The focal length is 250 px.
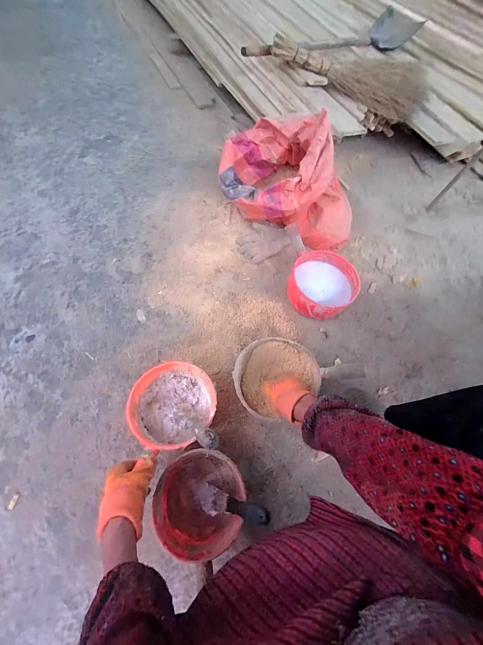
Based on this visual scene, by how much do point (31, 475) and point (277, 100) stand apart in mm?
1546

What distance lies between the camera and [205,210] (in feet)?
3.357

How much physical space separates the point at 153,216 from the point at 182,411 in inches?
30.43

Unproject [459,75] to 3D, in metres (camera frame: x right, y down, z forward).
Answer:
(1.541, -1.746, 1.793)

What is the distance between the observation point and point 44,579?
0.513m

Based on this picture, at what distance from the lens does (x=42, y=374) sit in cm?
69.4

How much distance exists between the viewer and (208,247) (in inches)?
36.99

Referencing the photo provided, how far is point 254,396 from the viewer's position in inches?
24.52

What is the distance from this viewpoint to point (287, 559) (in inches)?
15.05

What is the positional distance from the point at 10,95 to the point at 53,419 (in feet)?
6.153

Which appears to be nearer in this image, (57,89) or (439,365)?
(439,365)

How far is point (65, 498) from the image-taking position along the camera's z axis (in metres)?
0.569

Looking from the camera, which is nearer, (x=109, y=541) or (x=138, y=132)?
(x=109, y=541)

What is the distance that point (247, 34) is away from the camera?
129.5 cm

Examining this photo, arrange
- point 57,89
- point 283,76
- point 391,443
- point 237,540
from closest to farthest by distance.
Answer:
point 391,443, point 237,540, point 283,76, point 57,89

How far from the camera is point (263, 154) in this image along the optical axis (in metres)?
0.948

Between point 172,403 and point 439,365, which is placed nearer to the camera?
point 172,403

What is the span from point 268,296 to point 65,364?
0.634m

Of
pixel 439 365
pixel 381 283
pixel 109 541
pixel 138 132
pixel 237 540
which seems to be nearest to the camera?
pixel 109 541

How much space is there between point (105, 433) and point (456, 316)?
1.121 metres

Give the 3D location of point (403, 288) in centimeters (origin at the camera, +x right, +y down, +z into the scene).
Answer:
(56.9, -12.0, 88.8)

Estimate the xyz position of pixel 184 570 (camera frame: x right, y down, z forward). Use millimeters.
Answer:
(-120, 519, 531)

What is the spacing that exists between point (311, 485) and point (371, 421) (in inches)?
14.03
